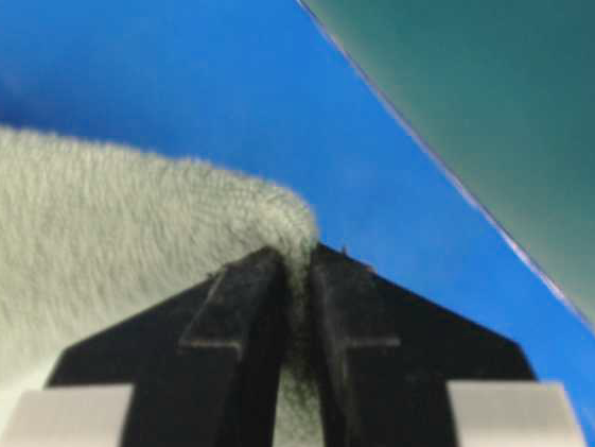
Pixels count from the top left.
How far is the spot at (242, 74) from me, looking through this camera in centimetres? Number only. 35.1
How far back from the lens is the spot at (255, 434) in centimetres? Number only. 10.2
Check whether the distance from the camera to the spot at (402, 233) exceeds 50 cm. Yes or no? no
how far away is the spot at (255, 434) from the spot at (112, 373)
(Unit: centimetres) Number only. 2.9
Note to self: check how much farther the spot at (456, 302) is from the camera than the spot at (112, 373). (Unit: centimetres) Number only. 28.8
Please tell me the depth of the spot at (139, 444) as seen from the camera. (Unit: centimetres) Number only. 7.5
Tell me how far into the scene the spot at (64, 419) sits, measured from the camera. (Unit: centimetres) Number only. 7.5
